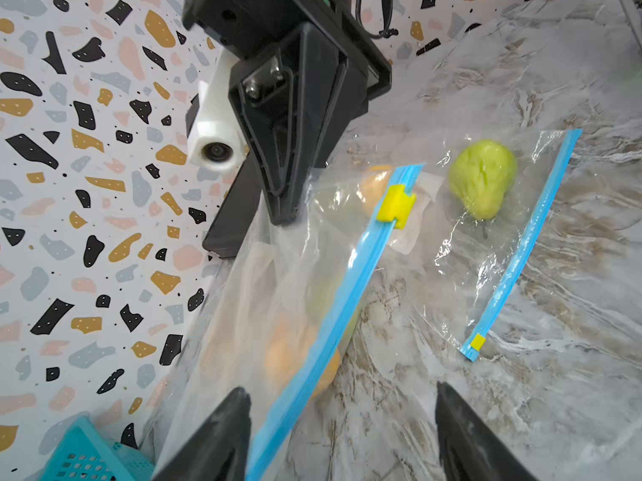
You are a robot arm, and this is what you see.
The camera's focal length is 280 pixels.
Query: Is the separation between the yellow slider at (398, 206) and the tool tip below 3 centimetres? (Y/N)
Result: N
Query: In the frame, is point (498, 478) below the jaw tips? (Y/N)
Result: Y
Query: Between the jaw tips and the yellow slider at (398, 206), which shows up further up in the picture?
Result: the yellow slider at (398, 206)
